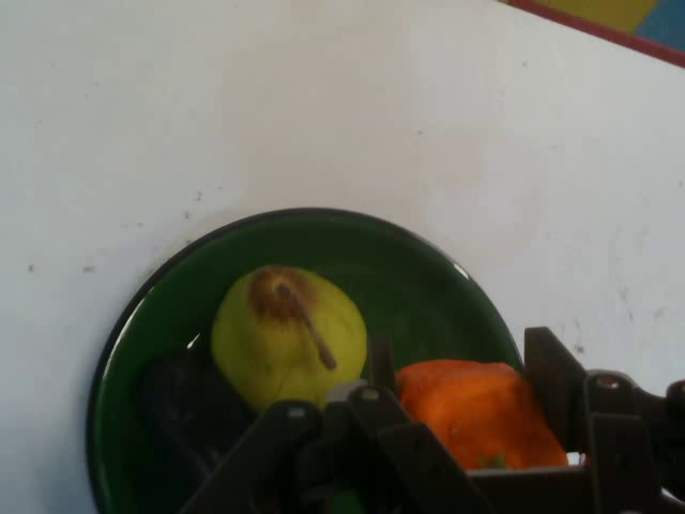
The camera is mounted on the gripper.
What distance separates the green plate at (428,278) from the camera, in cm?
Close to 36.7 cm.
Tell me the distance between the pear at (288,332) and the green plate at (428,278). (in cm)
It's about 11.1 cm.
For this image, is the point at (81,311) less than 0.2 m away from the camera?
No
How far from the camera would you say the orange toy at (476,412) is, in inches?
6.3 in.
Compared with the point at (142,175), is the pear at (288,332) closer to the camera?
Yes
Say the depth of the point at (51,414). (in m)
The camera is 0.336 m from the point at (51,414).
